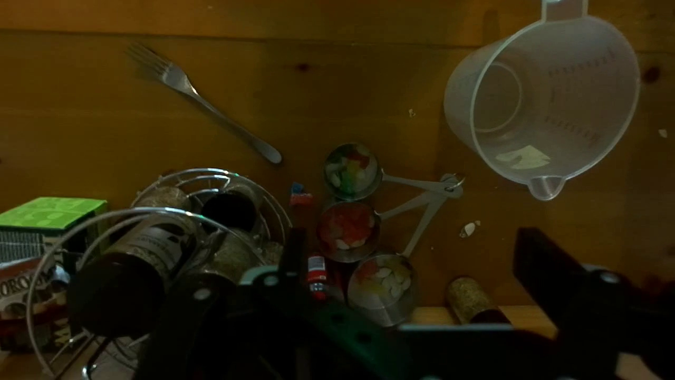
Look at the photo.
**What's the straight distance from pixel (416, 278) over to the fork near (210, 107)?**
About 0.299 m.

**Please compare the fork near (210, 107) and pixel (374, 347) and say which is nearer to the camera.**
Pixel (374, 347).

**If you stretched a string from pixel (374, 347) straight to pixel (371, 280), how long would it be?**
About 0.391 m.

